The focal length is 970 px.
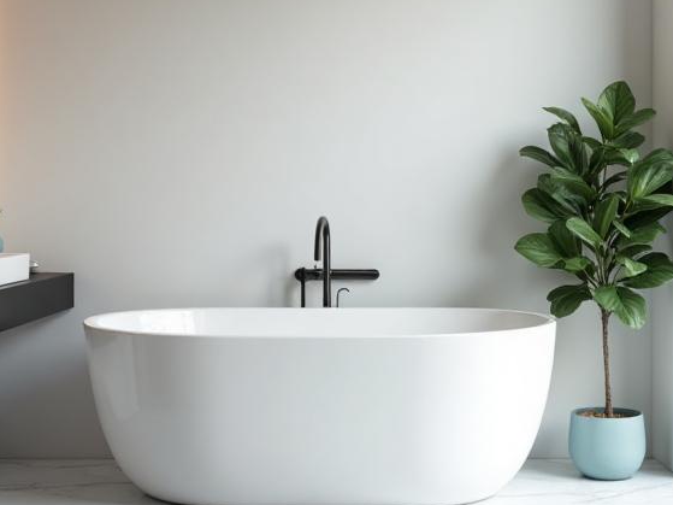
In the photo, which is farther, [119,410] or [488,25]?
[488,25]

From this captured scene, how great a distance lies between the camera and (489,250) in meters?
3.71

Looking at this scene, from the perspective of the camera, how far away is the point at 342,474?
2.91m

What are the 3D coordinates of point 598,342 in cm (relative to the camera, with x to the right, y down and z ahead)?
(100, 34, 371)

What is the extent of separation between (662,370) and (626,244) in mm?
556

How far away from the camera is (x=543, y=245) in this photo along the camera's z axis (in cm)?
344

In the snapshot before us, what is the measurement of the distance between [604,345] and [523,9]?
1302 mm

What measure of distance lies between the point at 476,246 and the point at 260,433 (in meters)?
1.25

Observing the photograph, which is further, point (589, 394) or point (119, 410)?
point (589, 394)

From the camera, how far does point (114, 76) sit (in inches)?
146

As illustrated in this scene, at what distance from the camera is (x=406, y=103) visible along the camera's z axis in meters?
3.70

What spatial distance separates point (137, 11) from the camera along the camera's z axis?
12.1ft

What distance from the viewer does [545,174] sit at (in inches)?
137

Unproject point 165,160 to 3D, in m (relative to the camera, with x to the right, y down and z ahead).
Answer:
(-0.65, -0.35, 3.71)

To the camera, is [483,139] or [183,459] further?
[483,139]

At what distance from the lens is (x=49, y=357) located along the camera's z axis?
3.73 metres

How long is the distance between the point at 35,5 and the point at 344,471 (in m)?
2.14

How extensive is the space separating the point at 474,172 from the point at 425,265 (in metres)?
0.40

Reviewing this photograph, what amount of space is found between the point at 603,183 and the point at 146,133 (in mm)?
1719

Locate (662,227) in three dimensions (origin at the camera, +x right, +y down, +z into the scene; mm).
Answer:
(1122, -87, 3332)

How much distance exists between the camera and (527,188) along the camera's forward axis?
12.1 ft
